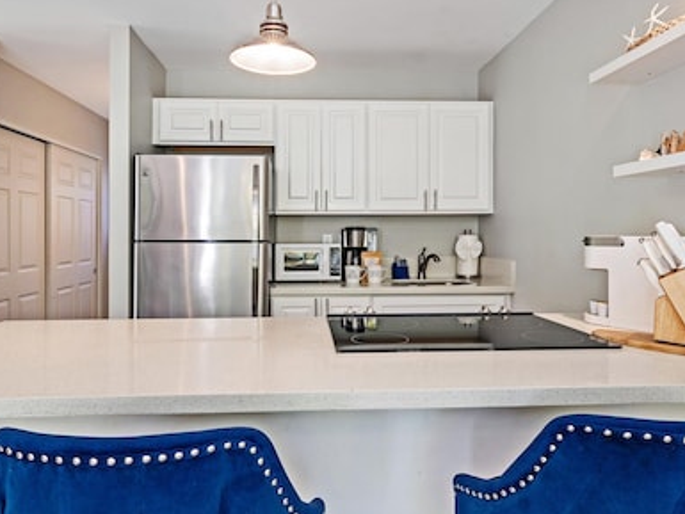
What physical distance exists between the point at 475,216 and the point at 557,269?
4.47ft

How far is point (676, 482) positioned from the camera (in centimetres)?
84

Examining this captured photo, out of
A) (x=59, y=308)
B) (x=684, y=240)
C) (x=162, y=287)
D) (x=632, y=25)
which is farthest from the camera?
(x=59, y=308)

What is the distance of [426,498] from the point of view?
1384 millimetres

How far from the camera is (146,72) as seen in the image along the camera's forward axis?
3.88 meters

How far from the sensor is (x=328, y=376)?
49.3 inches

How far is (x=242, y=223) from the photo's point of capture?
354 cm

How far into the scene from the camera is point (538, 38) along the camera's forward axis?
3352 millimetres

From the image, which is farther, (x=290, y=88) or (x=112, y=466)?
(x=290, y=88)

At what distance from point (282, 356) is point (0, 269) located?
353 centimetres

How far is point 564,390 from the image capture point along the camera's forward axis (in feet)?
3.82

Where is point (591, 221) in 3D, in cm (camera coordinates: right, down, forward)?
(106, -15, 272)

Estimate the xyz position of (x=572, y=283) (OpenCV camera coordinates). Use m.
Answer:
(1.06, 0.13, 2.93)

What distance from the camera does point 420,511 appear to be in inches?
54.5

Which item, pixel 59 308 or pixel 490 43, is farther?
pixel 59 308

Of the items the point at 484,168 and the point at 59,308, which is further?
the point at 59,308

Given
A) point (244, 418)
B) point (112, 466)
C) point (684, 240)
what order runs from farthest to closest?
point (684, 240) > point (244, 418) > point (112, 466)

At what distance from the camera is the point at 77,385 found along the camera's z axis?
1.19 metres

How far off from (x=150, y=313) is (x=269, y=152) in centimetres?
143

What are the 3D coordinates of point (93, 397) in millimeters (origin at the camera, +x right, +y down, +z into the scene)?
(-435, 246, 1104)

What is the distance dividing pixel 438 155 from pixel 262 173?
3.89ft

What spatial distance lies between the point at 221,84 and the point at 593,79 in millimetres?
2818

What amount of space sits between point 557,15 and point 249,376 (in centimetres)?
260
